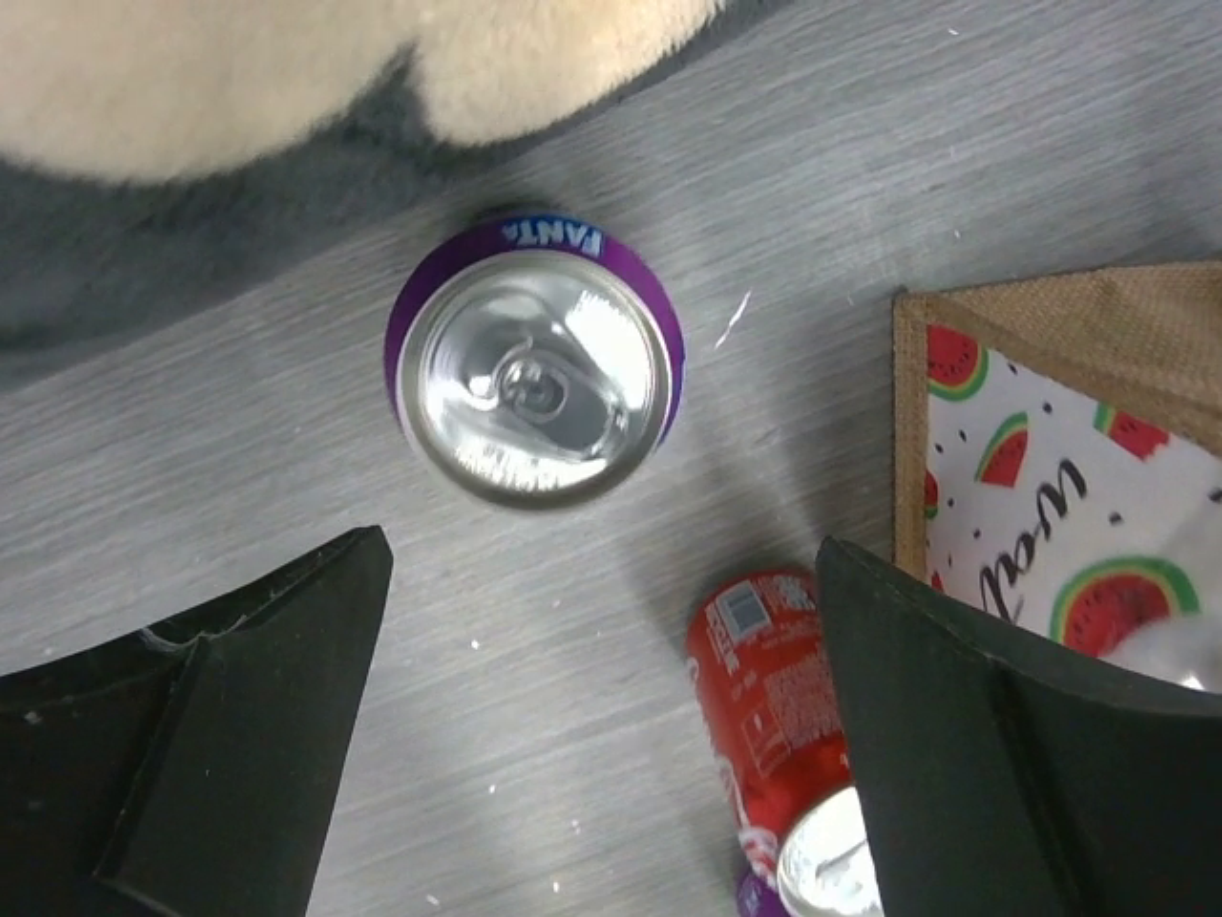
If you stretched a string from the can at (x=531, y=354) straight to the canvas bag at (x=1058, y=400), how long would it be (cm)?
15.5 cm.
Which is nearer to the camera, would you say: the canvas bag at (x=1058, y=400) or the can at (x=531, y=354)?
The can.
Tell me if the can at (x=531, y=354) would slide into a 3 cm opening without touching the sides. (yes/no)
No.
